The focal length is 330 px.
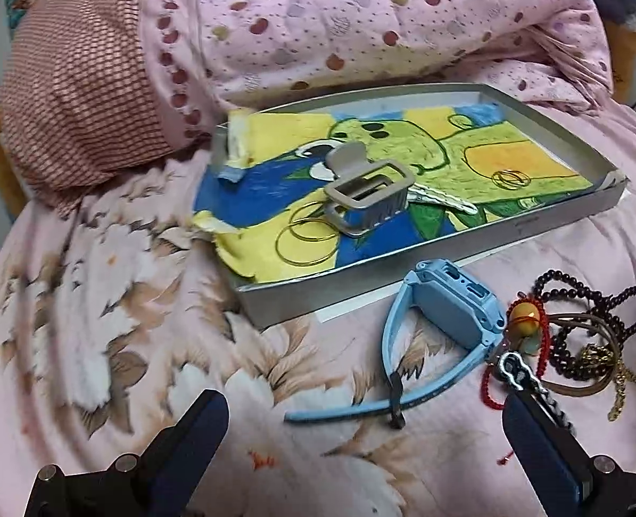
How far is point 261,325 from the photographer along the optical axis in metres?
0.178

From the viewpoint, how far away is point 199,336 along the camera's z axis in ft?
0.545

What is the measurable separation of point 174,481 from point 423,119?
386 mm

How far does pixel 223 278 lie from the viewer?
197 mm

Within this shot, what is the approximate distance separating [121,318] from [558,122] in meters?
0.547

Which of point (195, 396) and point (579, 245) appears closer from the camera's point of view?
point (195, 396)

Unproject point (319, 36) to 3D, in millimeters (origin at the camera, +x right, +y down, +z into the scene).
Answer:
(-7, -231, 283)

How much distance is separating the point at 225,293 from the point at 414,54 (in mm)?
319

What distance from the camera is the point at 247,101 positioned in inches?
12.36

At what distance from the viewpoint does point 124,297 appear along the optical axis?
0.682 feet

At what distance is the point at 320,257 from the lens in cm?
21.1

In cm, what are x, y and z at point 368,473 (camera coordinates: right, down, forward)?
(1.9, 9.0, 11.5)

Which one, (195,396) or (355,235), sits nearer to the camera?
(195,396)

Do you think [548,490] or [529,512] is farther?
[529,512]

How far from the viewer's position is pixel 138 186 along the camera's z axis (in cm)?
33.7

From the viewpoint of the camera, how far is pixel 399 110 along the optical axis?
359 mm

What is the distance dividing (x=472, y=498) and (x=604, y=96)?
0.603 meters
